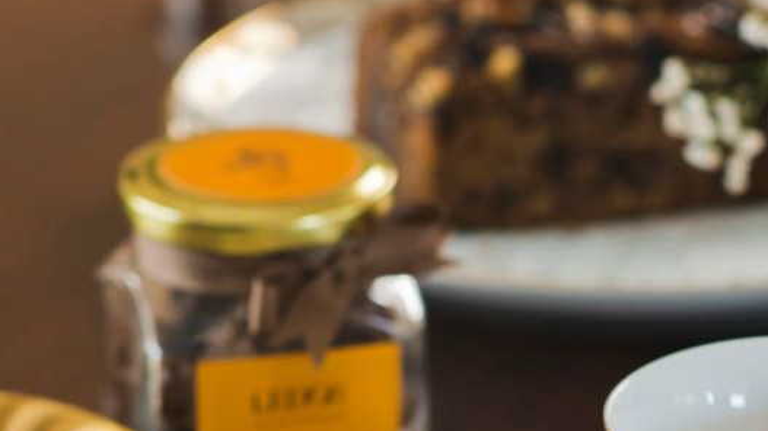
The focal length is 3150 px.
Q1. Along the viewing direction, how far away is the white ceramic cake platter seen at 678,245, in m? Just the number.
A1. 1.023

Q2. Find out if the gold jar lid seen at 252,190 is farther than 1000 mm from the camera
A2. No

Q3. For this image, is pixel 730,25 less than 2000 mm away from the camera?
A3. Yes

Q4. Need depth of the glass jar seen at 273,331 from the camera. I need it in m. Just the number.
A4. 0.834

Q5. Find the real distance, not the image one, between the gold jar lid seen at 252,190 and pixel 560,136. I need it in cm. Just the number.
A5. 21.6

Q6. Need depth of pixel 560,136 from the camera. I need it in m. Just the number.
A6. 1.043

